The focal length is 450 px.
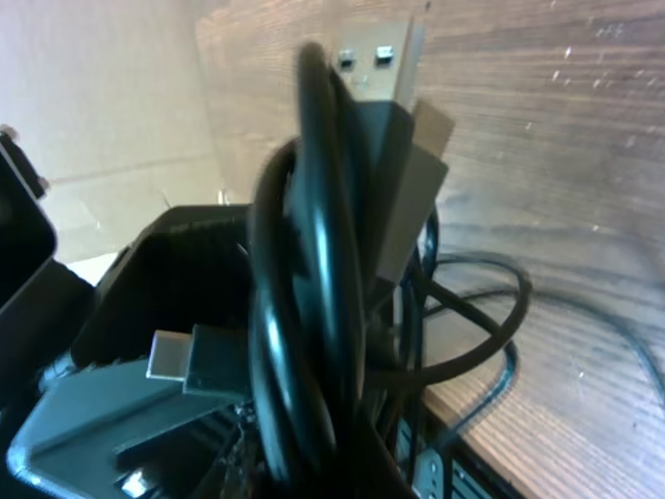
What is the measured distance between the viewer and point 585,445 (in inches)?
10.00

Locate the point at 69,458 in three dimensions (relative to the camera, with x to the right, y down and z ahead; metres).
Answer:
(-0.053, 0.042, 0.088)

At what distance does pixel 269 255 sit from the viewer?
7.7cm

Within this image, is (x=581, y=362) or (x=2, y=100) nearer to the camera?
(x=581, y=362)

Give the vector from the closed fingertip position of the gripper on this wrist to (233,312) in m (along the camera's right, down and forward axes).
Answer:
(-0.031, -0.013, 0.059)

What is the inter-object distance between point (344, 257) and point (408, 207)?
30mm

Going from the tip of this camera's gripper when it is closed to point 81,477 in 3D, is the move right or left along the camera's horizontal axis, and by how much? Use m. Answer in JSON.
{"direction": "left", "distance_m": 0.047}

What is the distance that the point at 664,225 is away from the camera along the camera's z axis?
0.611 ft

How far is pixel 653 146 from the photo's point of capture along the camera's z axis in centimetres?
18.2

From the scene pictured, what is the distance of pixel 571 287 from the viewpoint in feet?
0.77

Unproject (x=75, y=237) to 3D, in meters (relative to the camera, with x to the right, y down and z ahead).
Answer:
(-0.451, -0.021, 0.772)

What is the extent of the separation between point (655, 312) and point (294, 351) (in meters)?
0.20

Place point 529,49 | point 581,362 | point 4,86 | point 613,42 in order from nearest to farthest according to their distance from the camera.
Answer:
point 613,42 → point 529,49 → point 581,362 → point 4,86

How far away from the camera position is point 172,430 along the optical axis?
93mm

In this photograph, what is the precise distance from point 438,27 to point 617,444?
0.812 ft

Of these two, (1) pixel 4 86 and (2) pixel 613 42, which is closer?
(2) pixel 613 42

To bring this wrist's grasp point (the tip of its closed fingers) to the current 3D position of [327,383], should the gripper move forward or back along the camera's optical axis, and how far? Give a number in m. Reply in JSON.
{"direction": "back", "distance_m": 0.022}

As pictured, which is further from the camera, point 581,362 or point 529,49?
point 581,362

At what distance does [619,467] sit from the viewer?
238mm

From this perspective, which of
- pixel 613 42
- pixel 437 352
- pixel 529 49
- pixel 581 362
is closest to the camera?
pixel 613 42

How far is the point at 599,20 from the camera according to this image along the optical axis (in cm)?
18.6

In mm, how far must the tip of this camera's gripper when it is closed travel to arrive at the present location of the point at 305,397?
27

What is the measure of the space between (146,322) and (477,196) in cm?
20.7

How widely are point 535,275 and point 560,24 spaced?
0.13m

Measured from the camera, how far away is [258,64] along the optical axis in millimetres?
533

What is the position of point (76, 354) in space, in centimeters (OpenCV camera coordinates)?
(-6.6, 2.7, 11.4)
